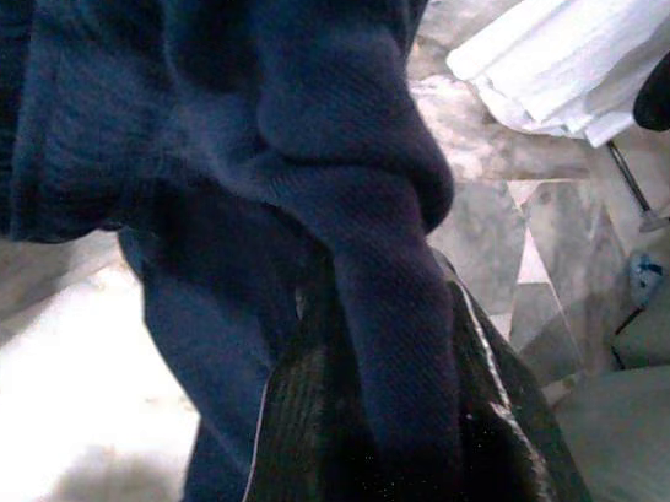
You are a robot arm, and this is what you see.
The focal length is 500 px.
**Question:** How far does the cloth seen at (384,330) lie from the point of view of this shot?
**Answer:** 2.3 inches

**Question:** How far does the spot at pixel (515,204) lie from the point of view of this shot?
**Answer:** 44.0 inches

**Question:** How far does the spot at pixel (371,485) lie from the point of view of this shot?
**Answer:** 2.2 inches

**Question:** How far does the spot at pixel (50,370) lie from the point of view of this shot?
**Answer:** 27.5 inches

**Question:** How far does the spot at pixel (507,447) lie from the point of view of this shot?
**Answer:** 2.2 inches

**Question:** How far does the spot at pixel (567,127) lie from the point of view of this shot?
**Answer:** 38.5 inches

